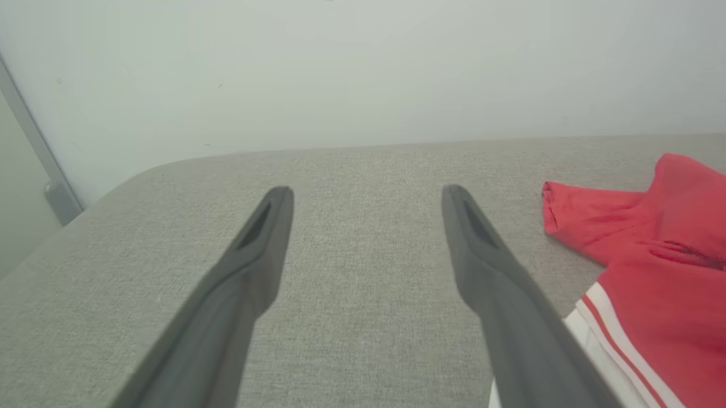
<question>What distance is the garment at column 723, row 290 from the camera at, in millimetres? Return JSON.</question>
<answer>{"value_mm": 193}</answer>
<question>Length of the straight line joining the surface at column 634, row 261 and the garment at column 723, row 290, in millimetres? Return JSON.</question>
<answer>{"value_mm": 45}</answer>
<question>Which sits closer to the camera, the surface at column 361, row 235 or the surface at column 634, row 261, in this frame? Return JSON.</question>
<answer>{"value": "surface at column 634, row 261"}</answer>
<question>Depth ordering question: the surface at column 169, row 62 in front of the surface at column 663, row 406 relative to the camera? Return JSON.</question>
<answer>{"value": false}</answer>
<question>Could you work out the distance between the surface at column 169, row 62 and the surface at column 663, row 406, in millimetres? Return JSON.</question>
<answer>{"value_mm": 758}</answer>
